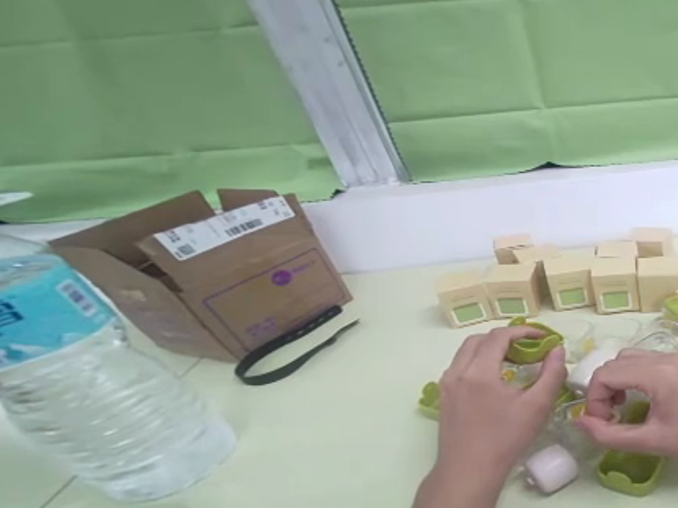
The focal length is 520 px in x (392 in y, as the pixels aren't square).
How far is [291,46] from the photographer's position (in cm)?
76.5

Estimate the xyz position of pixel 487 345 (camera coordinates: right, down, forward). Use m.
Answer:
(0.092, 0.086, 0.374)

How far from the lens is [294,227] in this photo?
0.725 m

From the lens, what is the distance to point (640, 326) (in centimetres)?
46.0

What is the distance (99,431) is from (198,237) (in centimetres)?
25.5

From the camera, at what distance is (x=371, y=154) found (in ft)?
2.707

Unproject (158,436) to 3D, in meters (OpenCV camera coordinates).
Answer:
(-0.119, 0.181, 0.508)

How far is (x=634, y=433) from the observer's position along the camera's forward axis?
28.3 cm

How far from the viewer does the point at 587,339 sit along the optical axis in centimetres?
48.0

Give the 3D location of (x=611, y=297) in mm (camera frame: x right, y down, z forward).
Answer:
(274, 66, 534)

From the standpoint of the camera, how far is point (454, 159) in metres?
0.838

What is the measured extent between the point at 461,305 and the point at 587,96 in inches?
17.74

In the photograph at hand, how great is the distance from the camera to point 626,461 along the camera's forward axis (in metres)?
0.355

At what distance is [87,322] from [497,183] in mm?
480

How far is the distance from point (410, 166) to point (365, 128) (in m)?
0.105

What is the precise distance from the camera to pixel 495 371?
357 millimetres
